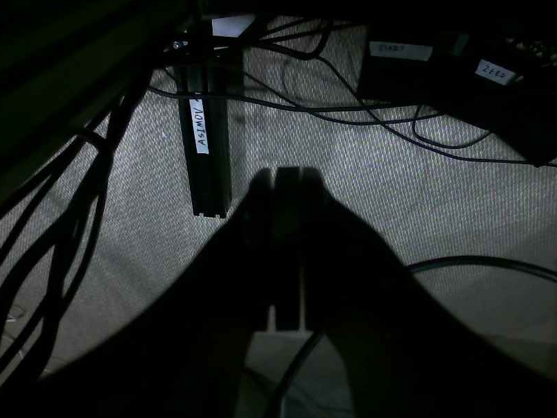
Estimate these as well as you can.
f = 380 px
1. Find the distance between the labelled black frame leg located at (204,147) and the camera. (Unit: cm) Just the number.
60.8
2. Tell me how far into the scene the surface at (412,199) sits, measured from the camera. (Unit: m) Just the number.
0.653
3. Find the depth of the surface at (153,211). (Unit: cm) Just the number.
76.3
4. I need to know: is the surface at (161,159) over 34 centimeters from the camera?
yes
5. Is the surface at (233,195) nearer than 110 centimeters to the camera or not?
yes
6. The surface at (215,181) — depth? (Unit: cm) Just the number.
64.4
